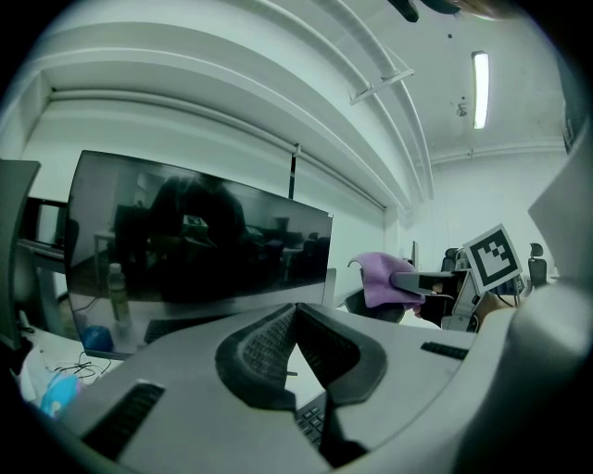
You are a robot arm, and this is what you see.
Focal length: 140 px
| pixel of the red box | not in the image |
| estimated depth of the point at (188, 143) (centimeters) | 52 |
| the monitor at (195, 242) depth value (centimeters) | 21 |
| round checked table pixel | not found |
